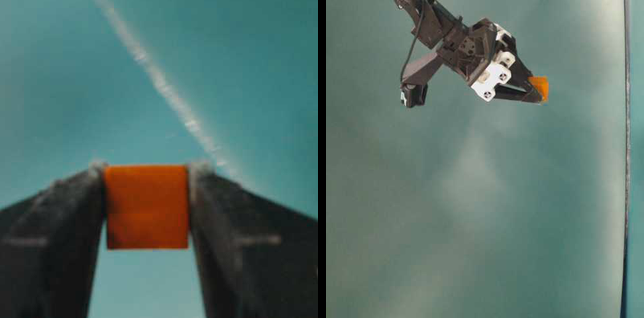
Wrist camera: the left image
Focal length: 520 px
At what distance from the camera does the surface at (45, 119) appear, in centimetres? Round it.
32 centimetres
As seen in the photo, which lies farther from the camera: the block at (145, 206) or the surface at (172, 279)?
The surface at (172, 279)
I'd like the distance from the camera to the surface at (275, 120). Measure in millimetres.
308 millimetres
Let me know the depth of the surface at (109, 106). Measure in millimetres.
324 millimetres
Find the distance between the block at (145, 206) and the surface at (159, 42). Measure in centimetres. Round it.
19 centimetres
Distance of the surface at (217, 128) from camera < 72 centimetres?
Yes
